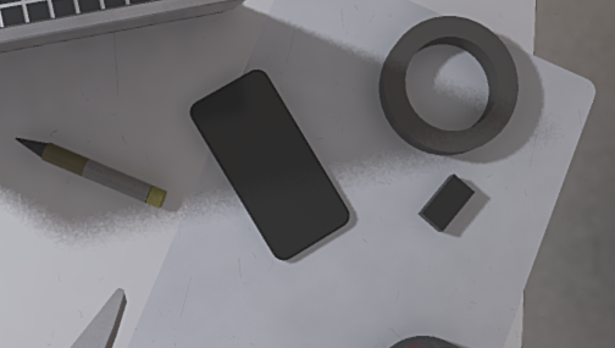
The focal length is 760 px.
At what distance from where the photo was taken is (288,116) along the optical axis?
0.606 meters

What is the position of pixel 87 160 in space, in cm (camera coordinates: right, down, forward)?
(-16.7, -1.0, 58.6)

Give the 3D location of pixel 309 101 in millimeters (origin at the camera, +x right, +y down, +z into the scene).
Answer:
(2, -58, 617)

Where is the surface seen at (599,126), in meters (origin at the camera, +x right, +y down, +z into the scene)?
(0.609, -0.099, 1.566)

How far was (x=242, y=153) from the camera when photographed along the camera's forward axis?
60.1cm

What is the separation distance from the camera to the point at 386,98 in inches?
23.59

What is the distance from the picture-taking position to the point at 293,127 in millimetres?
606

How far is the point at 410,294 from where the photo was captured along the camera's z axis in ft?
2.001

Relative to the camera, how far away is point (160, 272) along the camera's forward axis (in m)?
0.595

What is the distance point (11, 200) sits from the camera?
1.940 ft

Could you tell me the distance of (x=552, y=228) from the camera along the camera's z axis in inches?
60.53

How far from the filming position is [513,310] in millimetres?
616
